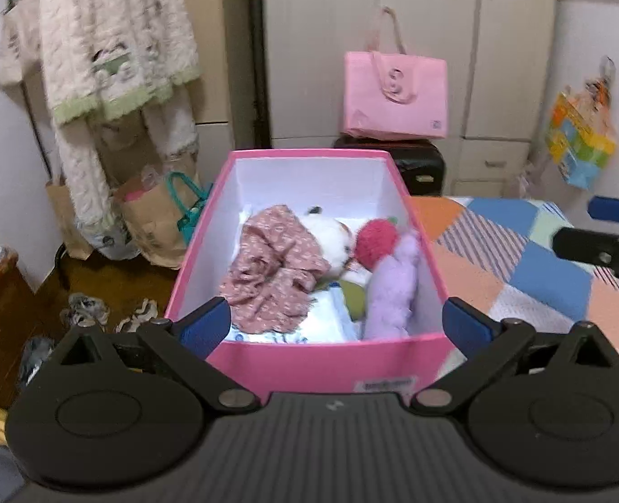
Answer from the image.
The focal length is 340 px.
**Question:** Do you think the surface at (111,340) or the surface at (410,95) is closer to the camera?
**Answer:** the surface at (111,340)

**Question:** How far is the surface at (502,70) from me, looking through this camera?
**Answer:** 92.6 cm

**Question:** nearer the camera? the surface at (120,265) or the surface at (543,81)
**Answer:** the surface at (543,81)

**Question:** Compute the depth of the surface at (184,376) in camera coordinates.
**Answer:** 7.0 cm

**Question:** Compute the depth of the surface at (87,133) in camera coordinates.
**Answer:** 69.8 cm

